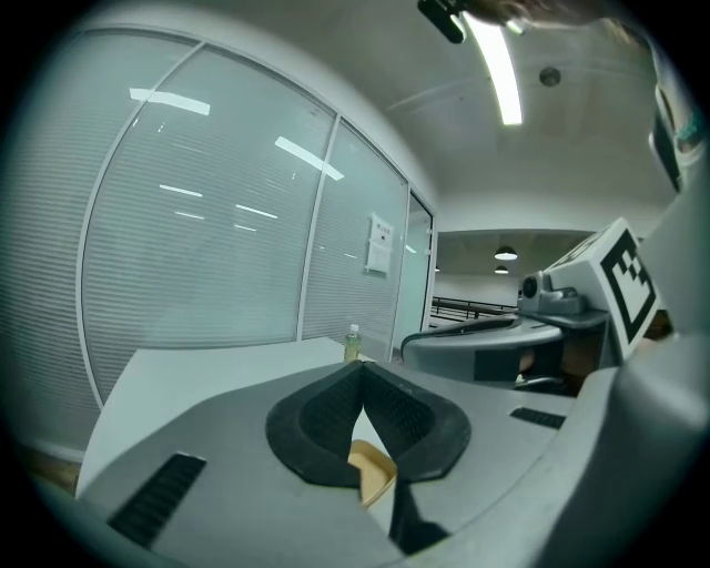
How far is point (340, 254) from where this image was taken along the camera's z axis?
3.710 ft

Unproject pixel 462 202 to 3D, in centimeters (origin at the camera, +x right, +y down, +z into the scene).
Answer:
(164.9, -127.7, 225.3)

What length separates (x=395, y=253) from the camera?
1648 mm

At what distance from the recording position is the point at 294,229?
87.5 centimetres

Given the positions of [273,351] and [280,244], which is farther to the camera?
[280,244]

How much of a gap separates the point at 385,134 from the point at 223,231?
1.774m

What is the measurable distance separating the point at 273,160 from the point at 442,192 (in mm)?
2734

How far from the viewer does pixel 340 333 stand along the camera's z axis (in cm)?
118.6

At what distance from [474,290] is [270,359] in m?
5.165

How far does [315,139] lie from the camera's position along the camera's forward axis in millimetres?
883

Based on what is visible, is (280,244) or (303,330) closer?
(280,244)

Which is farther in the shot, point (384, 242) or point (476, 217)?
point (476, 217)

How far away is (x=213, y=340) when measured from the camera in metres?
0.603

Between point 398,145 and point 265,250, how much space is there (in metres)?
1.869

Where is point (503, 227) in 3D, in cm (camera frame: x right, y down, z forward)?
(200.9, -76.2, 182.7)

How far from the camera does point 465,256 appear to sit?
12.803 feet

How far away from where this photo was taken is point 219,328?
623 mm
